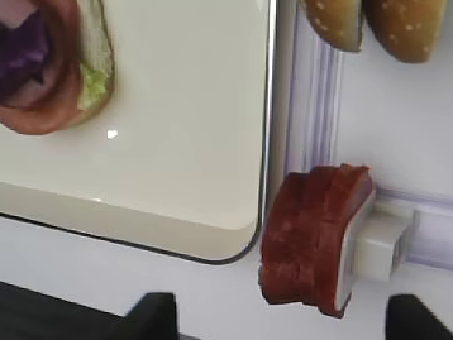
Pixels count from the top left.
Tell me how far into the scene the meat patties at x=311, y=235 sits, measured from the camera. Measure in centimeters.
24.6 cm
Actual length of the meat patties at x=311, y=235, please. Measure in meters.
0.061 m
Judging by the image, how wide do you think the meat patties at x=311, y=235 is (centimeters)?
3.7 cm
